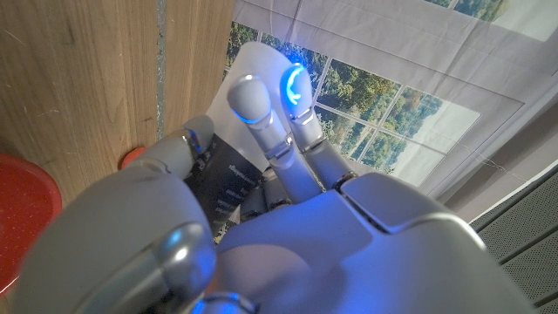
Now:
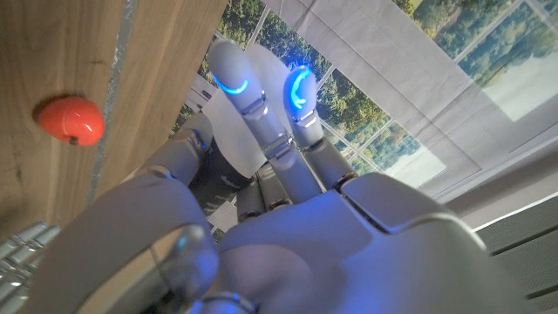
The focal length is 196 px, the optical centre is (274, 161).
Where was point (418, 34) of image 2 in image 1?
out of view
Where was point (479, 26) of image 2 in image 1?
out of view
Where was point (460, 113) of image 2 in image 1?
[475, 57]
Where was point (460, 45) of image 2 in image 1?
out of view
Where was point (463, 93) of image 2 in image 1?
[475, 34]
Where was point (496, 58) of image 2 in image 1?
out of view
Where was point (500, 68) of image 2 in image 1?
out of view
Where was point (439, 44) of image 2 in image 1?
out of view
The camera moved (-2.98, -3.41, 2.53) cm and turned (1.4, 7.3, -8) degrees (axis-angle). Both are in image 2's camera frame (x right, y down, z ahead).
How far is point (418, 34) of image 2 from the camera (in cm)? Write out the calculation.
Same point in image 1: out of view, so can't triangulate
Depth by eye ≈ 38.7 cm
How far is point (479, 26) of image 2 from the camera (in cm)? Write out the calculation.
Same point in image 1: out of view, so can't triangulate
Depth by eye ≈ 36.3 cm
